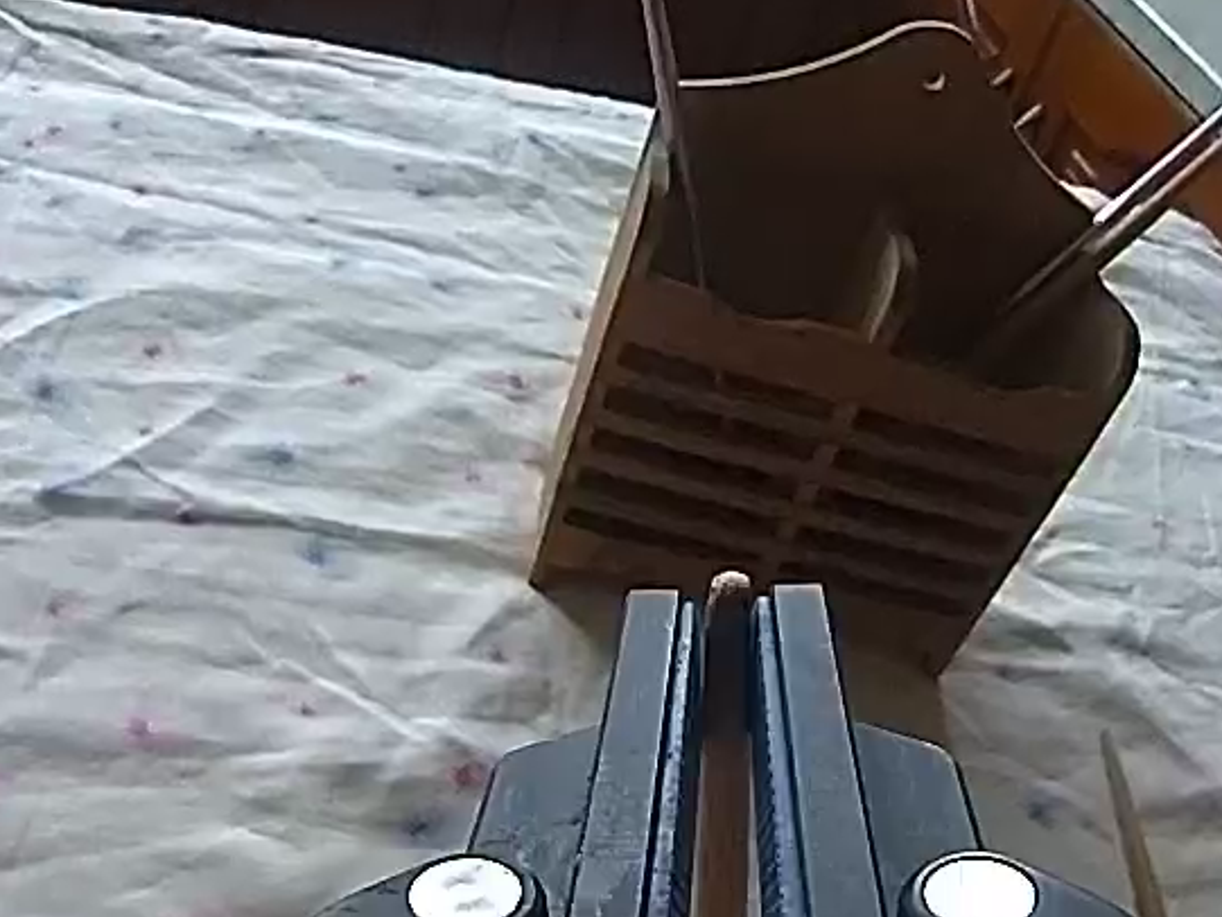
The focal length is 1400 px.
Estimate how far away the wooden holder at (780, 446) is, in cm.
39.5
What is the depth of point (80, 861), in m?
0.287
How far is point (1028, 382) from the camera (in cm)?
41.7
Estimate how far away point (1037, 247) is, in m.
0.424
